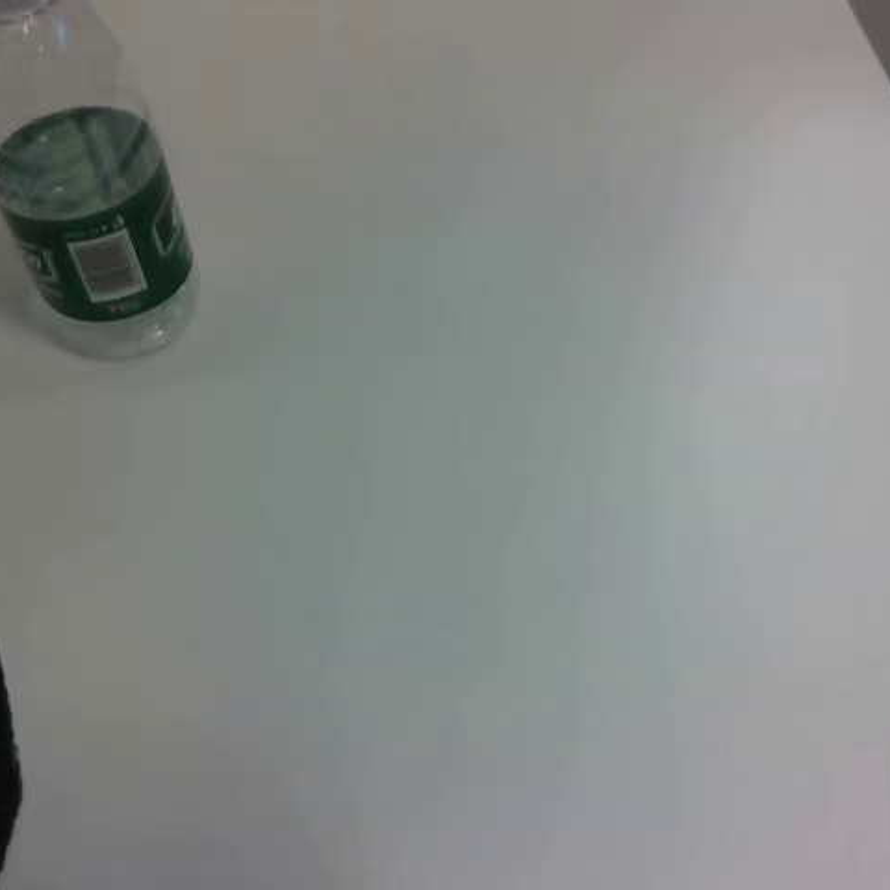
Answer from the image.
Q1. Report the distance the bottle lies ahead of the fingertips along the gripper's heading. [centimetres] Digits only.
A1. 27.0

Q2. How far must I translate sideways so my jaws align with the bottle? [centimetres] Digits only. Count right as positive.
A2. -12.3

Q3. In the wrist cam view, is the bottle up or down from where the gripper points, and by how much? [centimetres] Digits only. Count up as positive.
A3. +4.0

